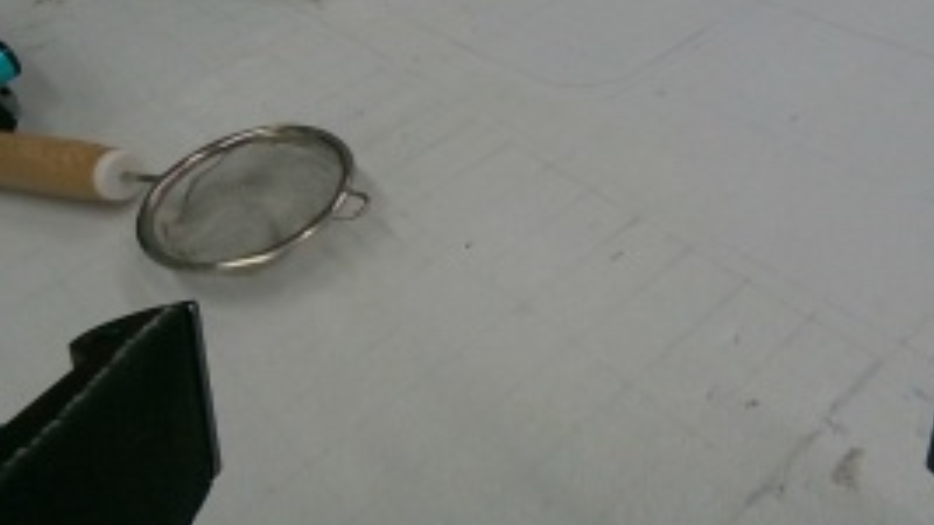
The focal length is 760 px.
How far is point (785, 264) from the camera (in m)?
0.206
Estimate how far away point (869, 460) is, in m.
0.163
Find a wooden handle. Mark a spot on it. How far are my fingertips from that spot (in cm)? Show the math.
Where the fingertips would meet: pixel (548, 341), depth ≈ 11.2 cm
Wooden handle: pixel (40, 166), depth ≈ 26.5 cm
Forward = object depth − fingertip depth = 26.5 − 11.2 = 15.3 cm
Right of the fingertips ≈ -16.6 cm
Down from the fingertips ≈ -5.2 cm
Straight-line distance = √(forward² + right² + down²) = √(15.3² + (-16.6)² + (-5.2)²) = 23.2 cm
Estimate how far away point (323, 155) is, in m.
0.265
